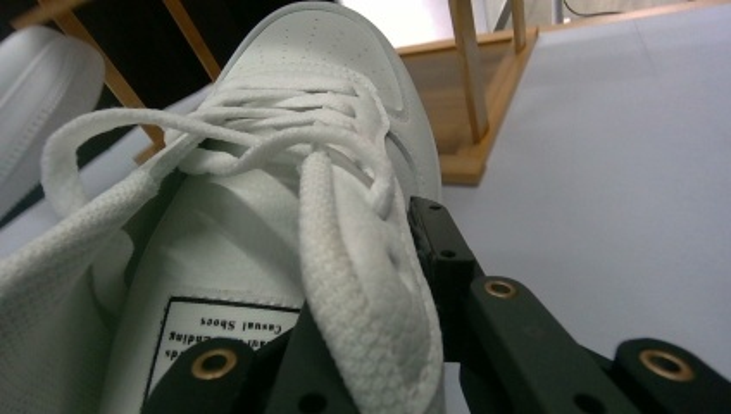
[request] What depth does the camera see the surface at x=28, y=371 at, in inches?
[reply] 3.0 inches
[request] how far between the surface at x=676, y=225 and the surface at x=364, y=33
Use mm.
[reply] 180 millimetres
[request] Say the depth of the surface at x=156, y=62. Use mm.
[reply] 1385 millimetres
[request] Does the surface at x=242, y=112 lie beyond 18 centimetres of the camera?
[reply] no
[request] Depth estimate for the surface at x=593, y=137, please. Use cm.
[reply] 24.9 centimetres
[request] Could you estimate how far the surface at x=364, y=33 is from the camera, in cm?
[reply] 16.8 centimetres
